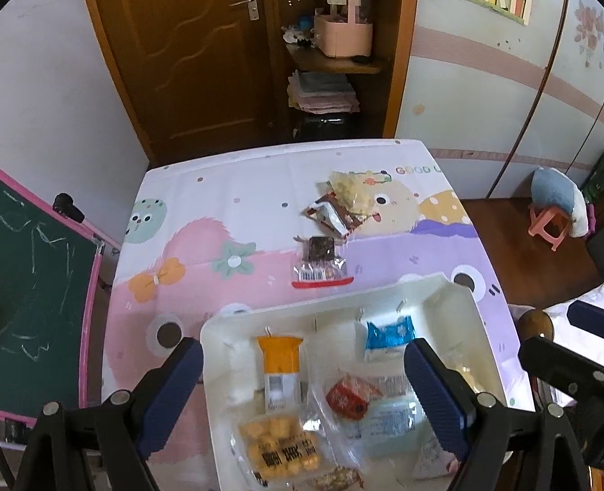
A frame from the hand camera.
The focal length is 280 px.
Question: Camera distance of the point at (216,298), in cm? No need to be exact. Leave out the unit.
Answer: 38

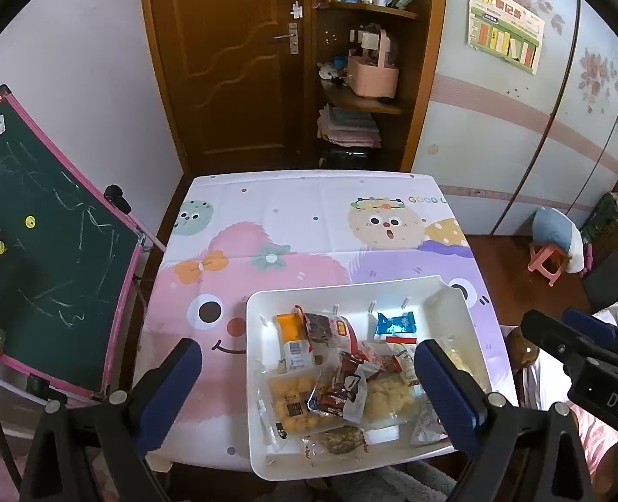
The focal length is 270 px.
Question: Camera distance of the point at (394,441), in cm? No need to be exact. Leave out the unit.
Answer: 29

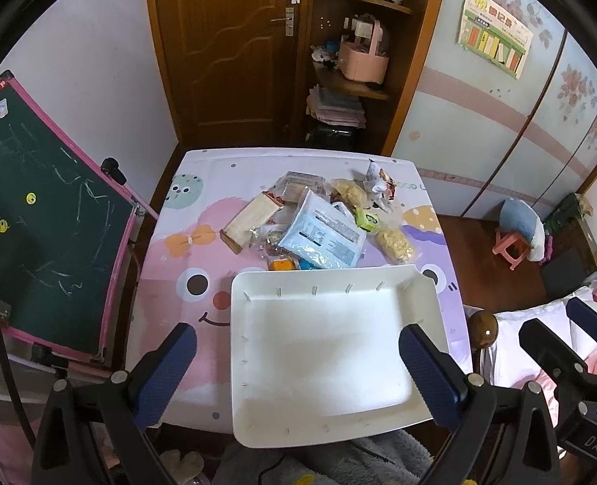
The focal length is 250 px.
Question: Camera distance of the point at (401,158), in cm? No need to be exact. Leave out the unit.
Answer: 106

